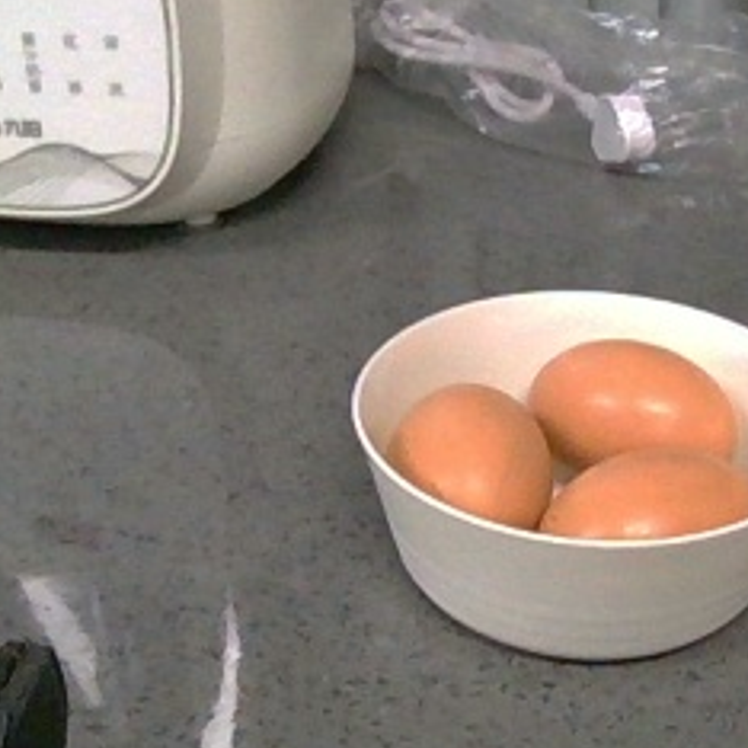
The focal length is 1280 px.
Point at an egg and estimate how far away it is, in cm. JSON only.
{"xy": [468, 449], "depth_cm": 30.9}
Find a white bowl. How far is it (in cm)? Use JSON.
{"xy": [567, 599], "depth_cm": 28.2}
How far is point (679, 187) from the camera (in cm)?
57.1
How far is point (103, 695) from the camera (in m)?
0.293
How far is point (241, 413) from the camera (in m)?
0.401
